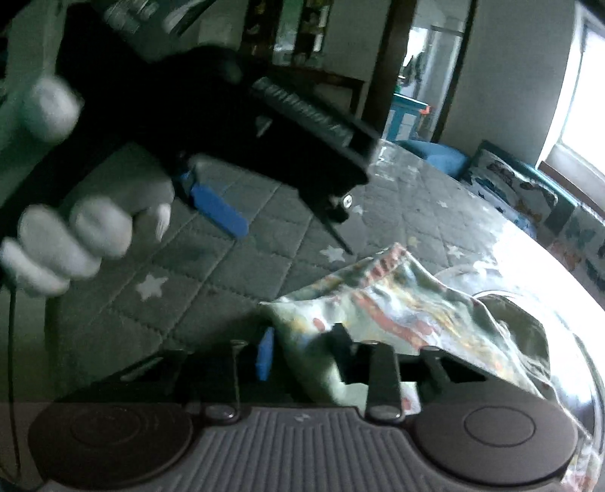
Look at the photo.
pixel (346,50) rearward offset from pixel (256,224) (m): 1.95
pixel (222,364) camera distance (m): 0.08
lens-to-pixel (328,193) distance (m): 0.12
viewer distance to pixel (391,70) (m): 2.09
